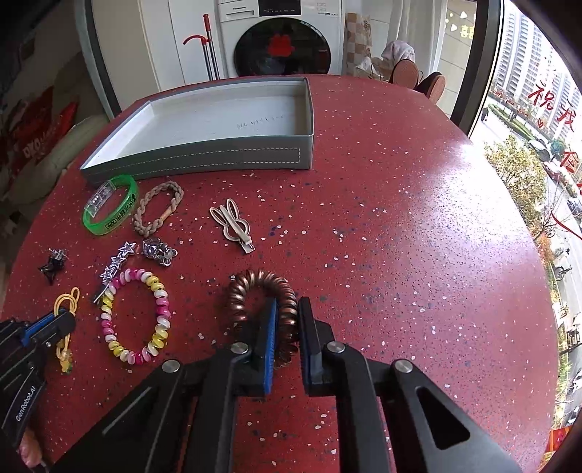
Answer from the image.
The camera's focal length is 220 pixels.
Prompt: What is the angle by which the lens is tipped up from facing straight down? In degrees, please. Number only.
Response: 35

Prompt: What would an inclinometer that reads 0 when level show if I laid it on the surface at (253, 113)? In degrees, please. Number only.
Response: 0

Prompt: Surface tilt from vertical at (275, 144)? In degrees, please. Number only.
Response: 1

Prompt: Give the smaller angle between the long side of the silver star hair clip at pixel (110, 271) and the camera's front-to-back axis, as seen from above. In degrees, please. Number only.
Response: 21

